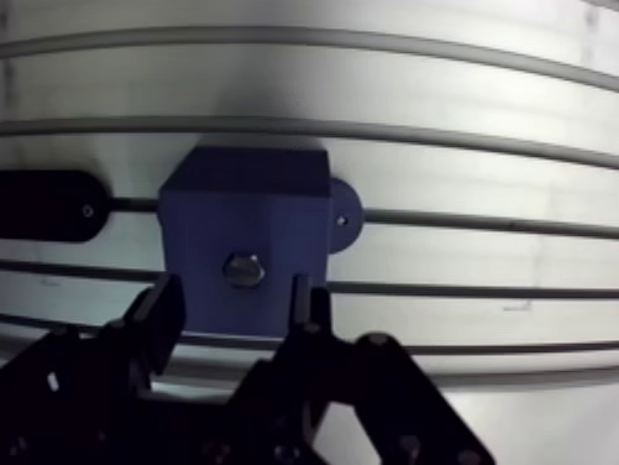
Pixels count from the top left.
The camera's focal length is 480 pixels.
camera-to-spot at pixel (433, 328) distance ... 311mm
the spot at pixel (615, 314) vs the spot at pixel (606, 152) nearer ... the spot at pixel (606, 152)
the spot at pixel (412, 293) depth (from camera) ... 302mm
distance from camera to the spot at pixel (414, 351) ... 325mm
depth to the spot at pixel (578, 439) ... 358mm
the spot at pixel (452, 391) camera depth ... 326mm
the spot at pixel (615, 314)–the spot at pixel (606, 152) distance ... 137mm
